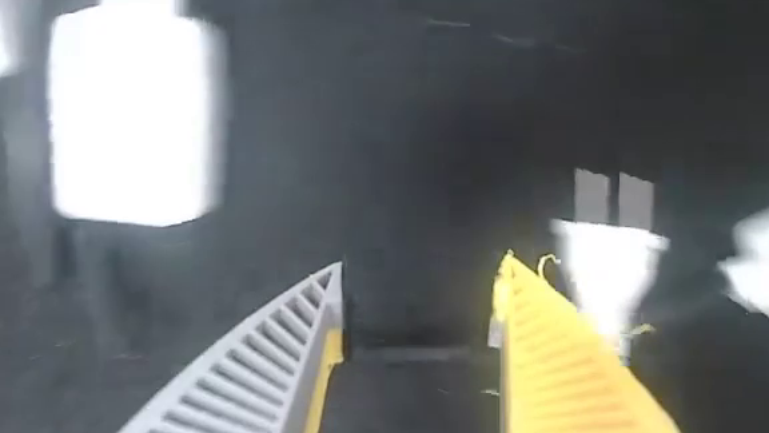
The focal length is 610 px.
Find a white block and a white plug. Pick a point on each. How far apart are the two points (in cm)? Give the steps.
White block: at (135, 100), depth ≈ 16.3 cm
White plug: at (608, 243), depth ≈ 17.6 cm
Offset across the image ≈ 13.6 cm
Depth offset = 17.6 - 16.3 = 1.3 cm
Total distance = √(offset across the image² + depth offset²) = √(13.6² + 1.3²) = 13.7 cm
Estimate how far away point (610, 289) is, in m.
0.178
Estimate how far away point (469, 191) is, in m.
0.172
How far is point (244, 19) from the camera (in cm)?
16.0
